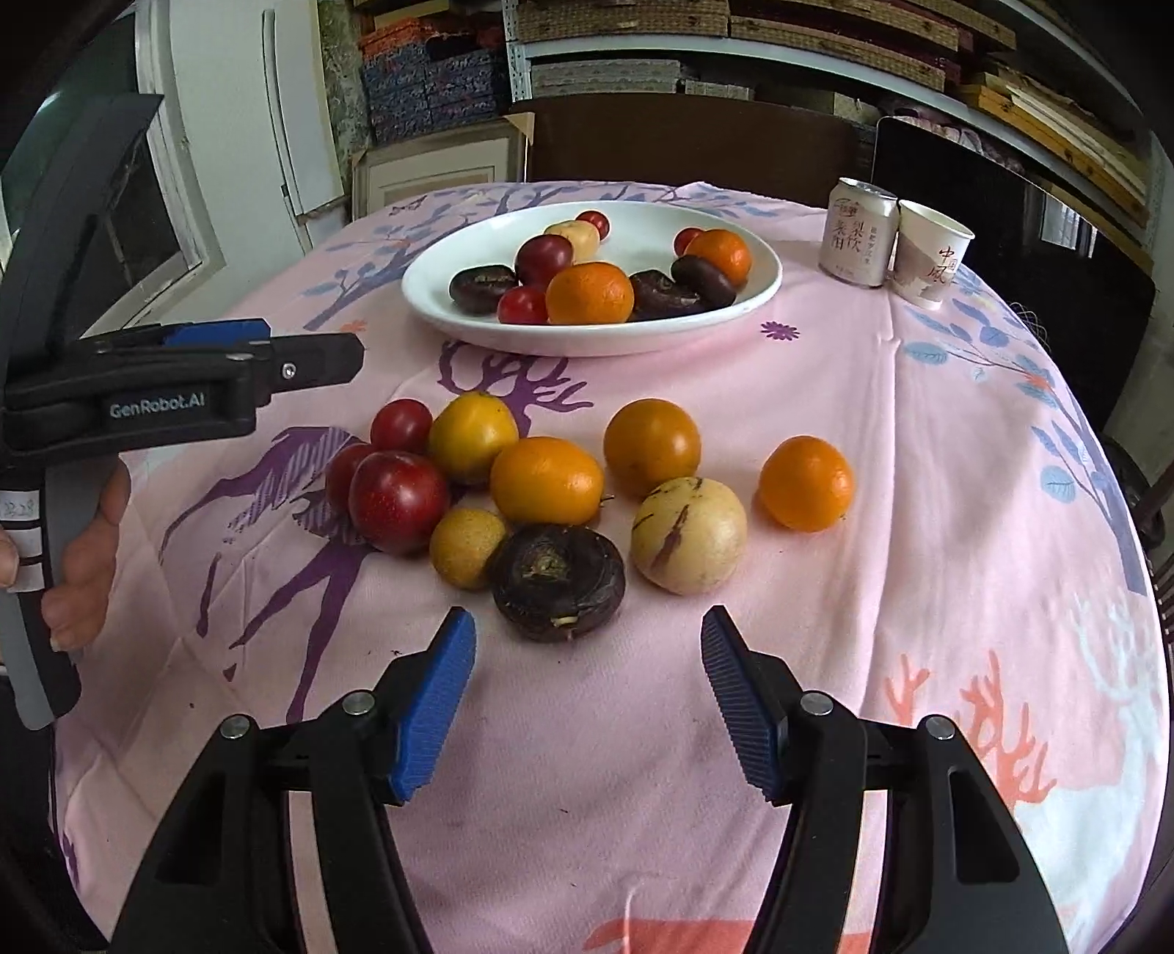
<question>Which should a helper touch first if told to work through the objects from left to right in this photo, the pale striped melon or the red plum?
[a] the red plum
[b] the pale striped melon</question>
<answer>a</answer>
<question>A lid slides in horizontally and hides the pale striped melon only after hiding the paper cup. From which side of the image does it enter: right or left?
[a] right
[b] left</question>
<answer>a</answer>
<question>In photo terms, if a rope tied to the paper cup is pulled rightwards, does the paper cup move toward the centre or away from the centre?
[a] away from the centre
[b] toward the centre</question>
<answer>a</answer>
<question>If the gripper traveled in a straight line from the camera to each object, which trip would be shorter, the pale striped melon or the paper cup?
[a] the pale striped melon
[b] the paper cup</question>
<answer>a</answer>
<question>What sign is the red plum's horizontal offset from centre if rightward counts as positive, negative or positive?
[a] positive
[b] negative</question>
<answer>b</answer>
